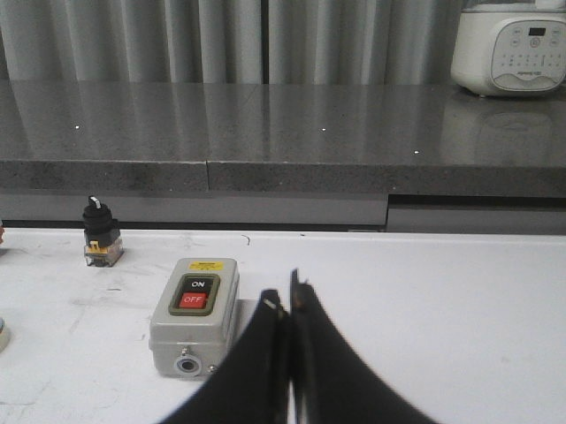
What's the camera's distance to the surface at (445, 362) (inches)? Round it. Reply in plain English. Roughly 14 inches from the viewpoint.
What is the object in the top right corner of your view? A white rice cooker or similar appliance
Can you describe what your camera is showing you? A grey switch box with red and black buttons and a small black and yellowish-brown object sit on a white surface, with a white appliance on a dark shiny surface behind them and dark gripper fingers reaching in from the bottom.
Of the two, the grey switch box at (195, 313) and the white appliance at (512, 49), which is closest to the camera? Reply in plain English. The grey switch box, it seems.
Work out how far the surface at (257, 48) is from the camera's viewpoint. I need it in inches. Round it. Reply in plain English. Close to 42 inches.
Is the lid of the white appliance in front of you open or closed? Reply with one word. Closed
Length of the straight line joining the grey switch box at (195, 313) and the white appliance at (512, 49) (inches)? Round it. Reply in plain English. Estimated: 30 inches.
